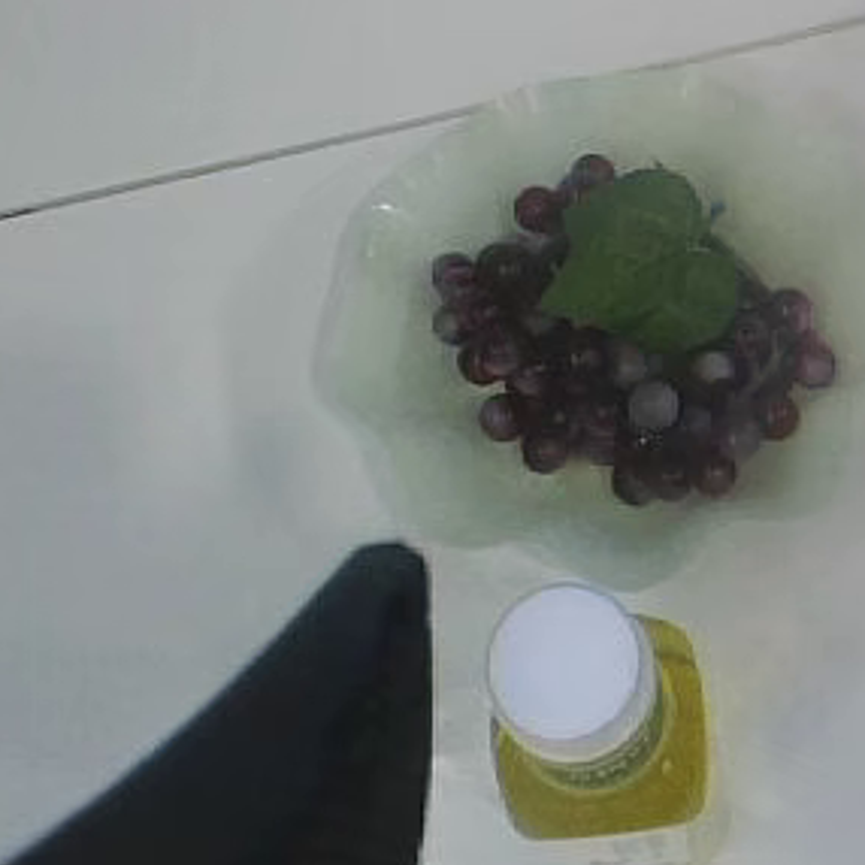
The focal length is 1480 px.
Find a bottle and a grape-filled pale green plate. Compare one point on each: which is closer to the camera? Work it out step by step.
Bottle: at (600, 742), depth ≈ 35.5 cm
Grape-filled pale green plate: at (809, 213), depth ≈ 59.9 cm
Compare the depths: 35.5 < 59.9
Answer: bottle
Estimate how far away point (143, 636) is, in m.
0.577
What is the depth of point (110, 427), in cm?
62.1
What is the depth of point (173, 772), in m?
0.084
